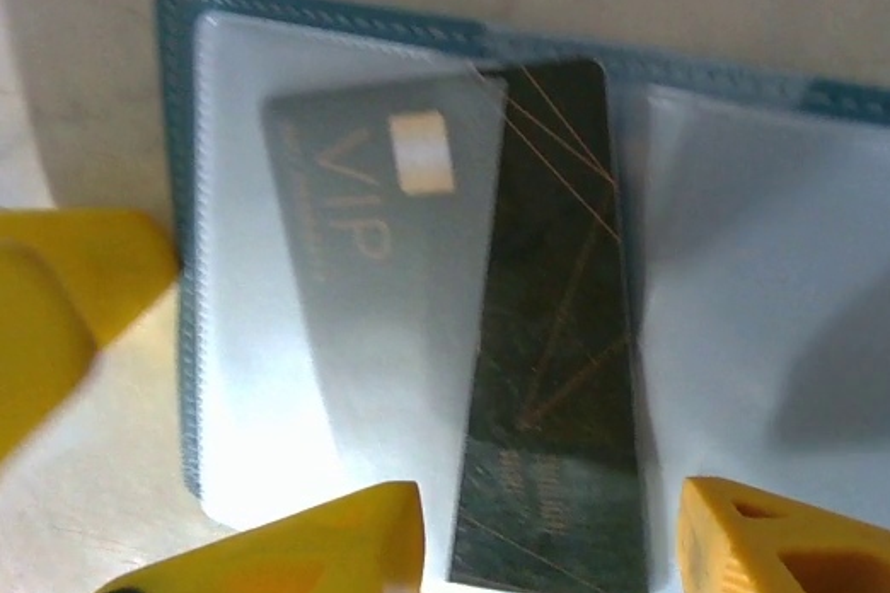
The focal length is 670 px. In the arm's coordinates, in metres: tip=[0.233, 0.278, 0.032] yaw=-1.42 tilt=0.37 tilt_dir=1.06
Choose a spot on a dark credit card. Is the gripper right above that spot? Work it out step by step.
Dark credit card: pixel (554, 365)
Going straight down, the gripper lands at: (572, 469)
Offset right in the picture ≈ -0.002 m
Offset up in the picture ≈ 0.018 m
Picture right, in the arm's axes = (cos(yaw), sin(yaw)) = (cos(-1.42), sin(-1.42)) = (0.150, -0.989)
Picture up, in the arm's axes = (-sin(yaw), cos(yaw)) = (0.989, 0.150)
Move = offset right × picture right + offset up × picture up = -0.002 × (0.150, -0.989) + 0.018 × (0.989, 0.150) = (0.018, 0.005) m
Goal = tip + move = (0.233, 0.278) + (0.018, 0.005) = (0.251, 0.283) m
Distance to move = √(0.018² + 0.005²) = 0.019 m
Lined up (within 0.02 m)? 0.019 < 0.02, so yes
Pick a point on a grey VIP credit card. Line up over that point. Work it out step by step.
Grey VIP credit card: pixel (384, 254)
Going straight down, the gripper lands at: (572, 469)
Offset right in the picture ≈ -0.030 m
Offset up in the picture ≈ 0.033 m
Picture right, in the arm's axes = (cos(yaw), sin(yaw)) = (cos(-1.42), sin(-1.42)) = (0.150, -0.989)
Picture up, in the arm's axes = (-sin(yaw), cos(yaw)) = (0.989, 0.150)
Move = offset right × picture right + offset up × picture up = -0.030 × (0.150, -0.989) + 0.033 × (0.989, 0.150) = (0.028, 0.035) m
Goal = tip + move = (0.233, 0.278) + (0.028, 0.035) = (0.261, 0.313) m
Distance to move = √(0.028² + 0.035²) = 0.045 m
Lined up before moving (within 0.02 m)? 0.045 ≥ 0.02, so no
